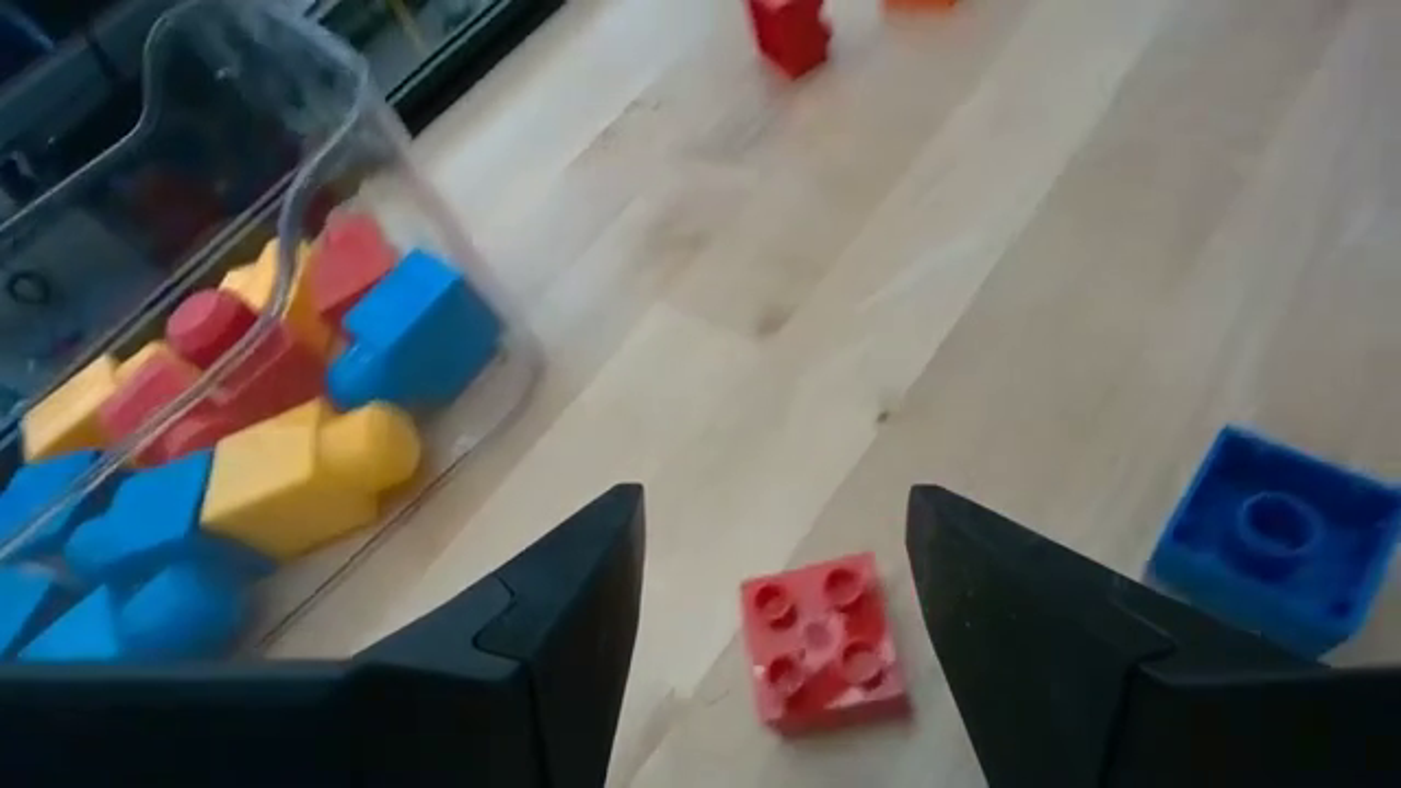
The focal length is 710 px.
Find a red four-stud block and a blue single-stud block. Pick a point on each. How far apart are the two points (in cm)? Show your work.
Red four-stud block: at (821, 642), depth ≈ 15.6 cm
Blue single-stud block: at (1275, 532), depth ≈ 14.2 cm
Gap across the image ≈ 9.3 cm
Depth gap = 15.6 - 14.2 = 1.4 cm
Distance = √(gap across the image² + depth gap²) = √(9.3² + 1.4²) = 9.4 cm
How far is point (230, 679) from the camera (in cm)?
3.5
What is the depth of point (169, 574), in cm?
21.2
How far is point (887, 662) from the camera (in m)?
0.15
